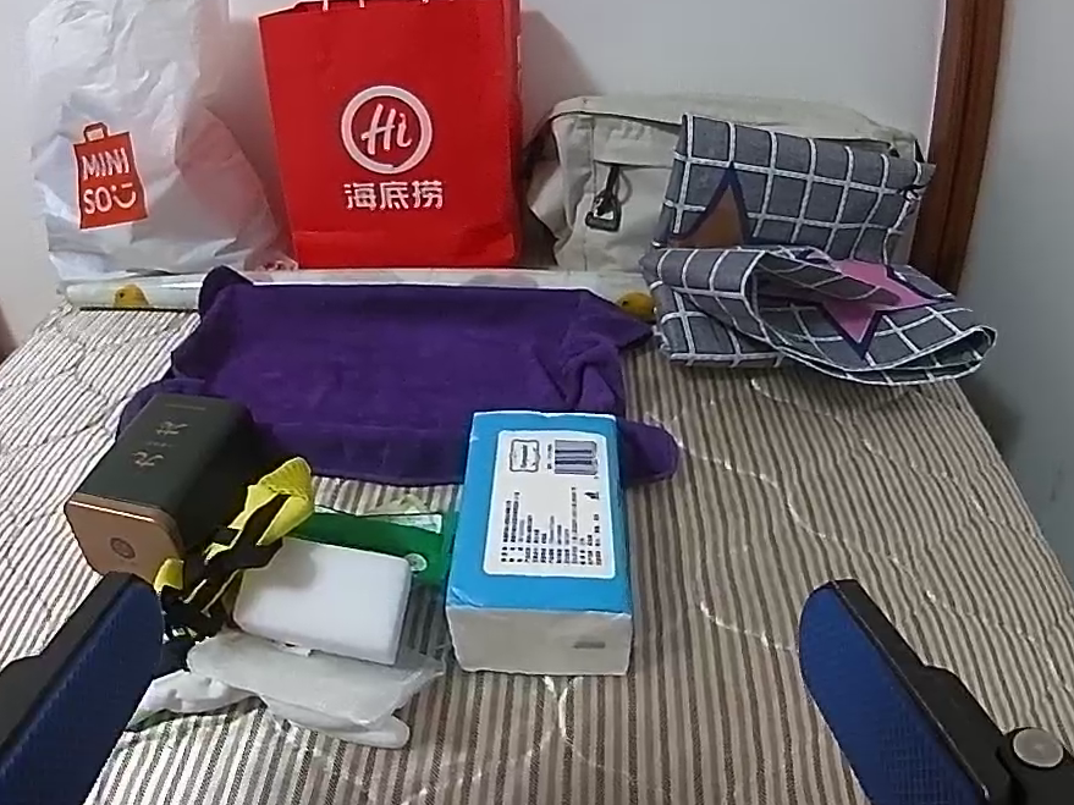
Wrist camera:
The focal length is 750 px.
> Could you work out how the purple cloth at column 368, row 380 must move to reach the red paper bag at column 395, row 99, in terms of the camera's left/right, up/down and forward/back?
Right: 1.2 cm, up: 25.3 cm, forward: 5.2 cm.
> Destination is the purple cloth at column 368, row 380. Moving the blue tissue pack at column 538, row 584 there: closer to the camera or farther from the camera?
Farther.
> If the grey bag at column 599, row 154 were picked up and set down at the red paper bag at column 395, row 99, which way would it have moved across the image: left or right?
Left.
> In the wrist camera's frame, what's the left/right, up/down and forward/back translation from the blue tissue pack at column 538, row 584 to the grey bag at column 599, row 154?
Right: 8.2 cm, up: 30.0 cm, forward: 32.4 cm.
> If the fingers spread to 5 cm, is the blue tissue pack at column 538, row 584 too wide for them? Return a boolean.
True
